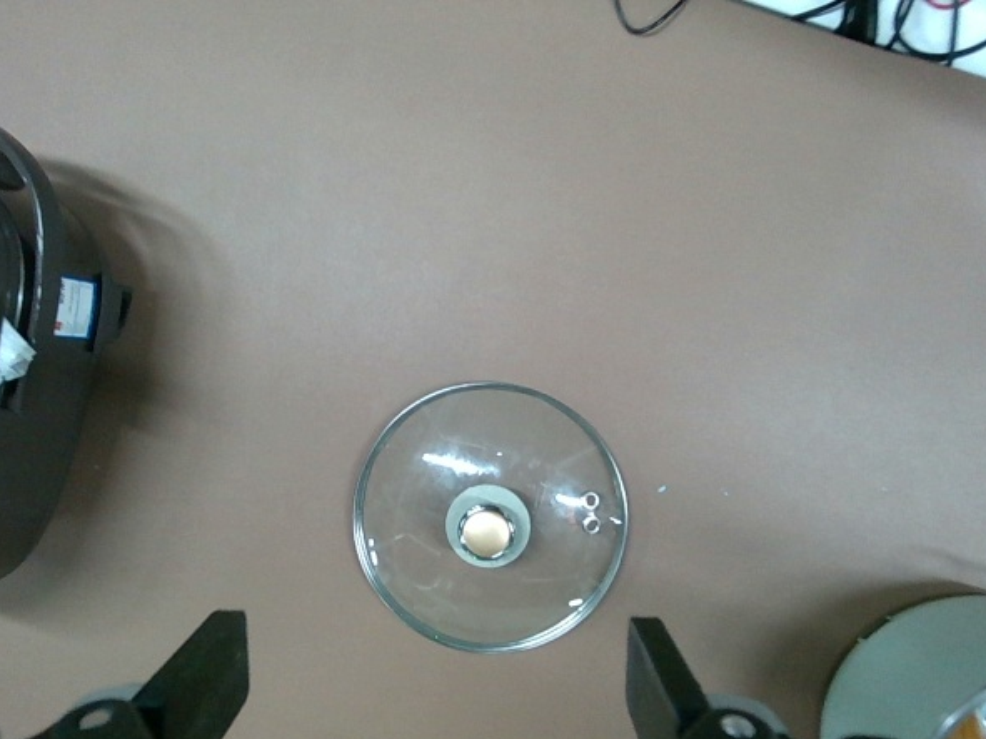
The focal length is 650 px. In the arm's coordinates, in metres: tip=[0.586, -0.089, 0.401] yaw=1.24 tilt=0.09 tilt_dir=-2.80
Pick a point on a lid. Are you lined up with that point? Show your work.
Lid: pixel (491, 496)
Going straight down, the gripper lands at: (493, 469)
Gap right in the picture ≈ -0.001 m
Gap up in the picture ≈ -0.018 m
Picture right, in the arm's axes = (cos(yaw), sin(yaw)) = (cos(1.24), sin(1.24)) = (0.325, 0.946)
Picture up, in the arm's axes = (-sin(yaw), cos(yaw)) = (-0.946, 0.325)
Move = gap right * picture right + gap up * picture up = -0.001 * (0.325, 0.946) + (-0.018) * (-0.946, 0.325) = (0.017, -0.007) m
Goal = tip + move = (0.586, -0.089) + (0.017, -0.007) = (0.603, -0.096) m
Distance to move = sqrt(0.017^2 + (-0.007)^2) = 0.018 m
Lined up (within 0.02 m)? 0.018 < 0.02, so yes
